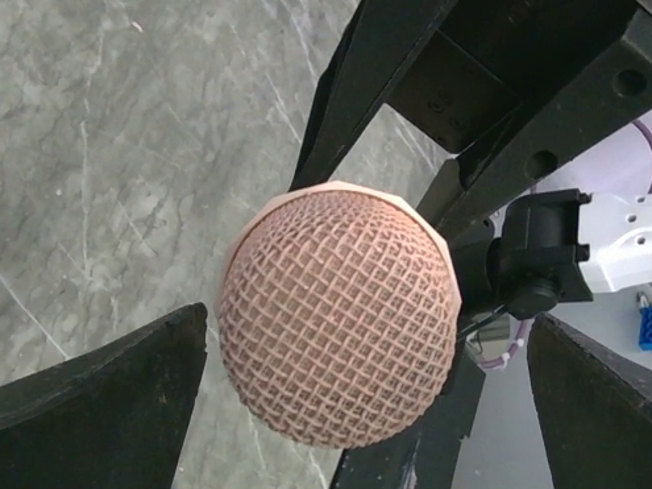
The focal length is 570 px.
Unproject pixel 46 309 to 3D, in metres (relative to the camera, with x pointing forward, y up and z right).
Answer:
(0.319, -0.035, -0.148)

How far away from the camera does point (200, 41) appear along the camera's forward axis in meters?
0.421

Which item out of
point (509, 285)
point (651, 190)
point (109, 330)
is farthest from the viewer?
point (651, 190)

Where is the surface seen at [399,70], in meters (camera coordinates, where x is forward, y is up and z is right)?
(0.157, 0.048, 0.021)

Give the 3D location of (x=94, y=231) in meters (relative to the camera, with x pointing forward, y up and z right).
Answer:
(0.344, 0.007, -0.133)

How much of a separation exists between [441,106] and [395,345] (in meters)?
0.121

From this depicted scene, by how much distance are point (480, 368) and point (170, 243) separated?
31.4 centimetres

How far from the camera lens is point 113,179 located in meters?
0.358

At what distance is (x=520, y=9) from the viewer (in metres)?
0.152

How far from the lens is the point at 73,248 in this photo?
0.334 metres

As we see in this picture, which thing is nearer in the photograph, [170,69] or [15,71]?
[15,71]

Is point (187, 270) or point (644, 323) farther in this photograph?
point (644, 323)

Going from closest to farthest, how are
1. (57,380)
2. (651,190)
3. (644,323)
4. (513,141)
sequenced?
(57,380)
(513,141)
(651,190)
(644,323)

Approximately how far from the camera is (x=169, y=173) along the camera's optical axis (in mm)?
382

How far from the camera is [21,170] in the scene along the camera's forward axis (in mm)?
328

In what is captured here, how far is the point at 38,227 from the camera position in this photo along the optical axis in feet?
1.071

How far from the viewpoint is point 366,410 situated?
0.100 meters

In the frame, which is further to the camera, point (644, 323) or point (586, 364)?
point (644, 323)

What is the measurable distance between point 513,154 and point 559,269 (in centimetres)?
26.5

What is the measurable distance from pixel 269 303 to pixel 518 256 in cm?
35.4

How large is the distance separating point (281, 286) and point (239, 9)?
40.4 cm

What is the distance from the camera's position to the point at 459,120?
0.653 ft

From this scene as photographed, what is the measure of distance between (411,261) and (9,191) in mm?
288
